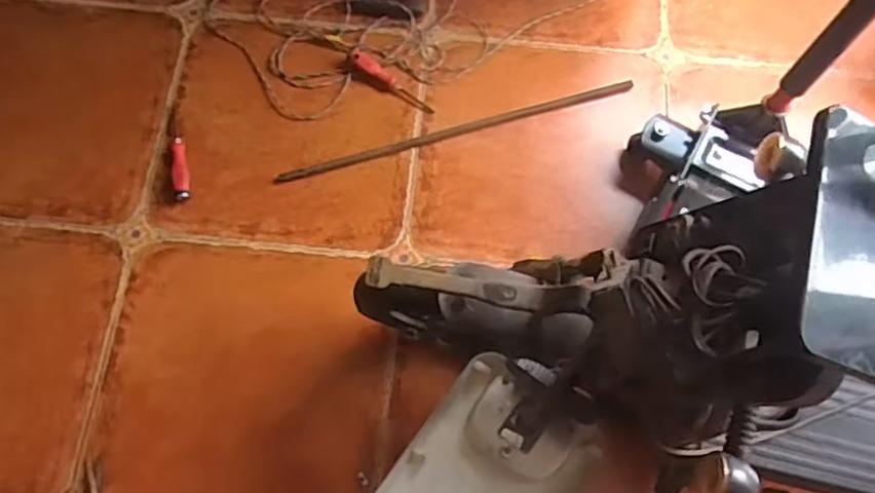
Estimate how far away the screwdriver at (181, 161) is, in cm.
124.0
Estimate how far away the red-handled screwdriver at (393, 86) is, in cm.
130.5
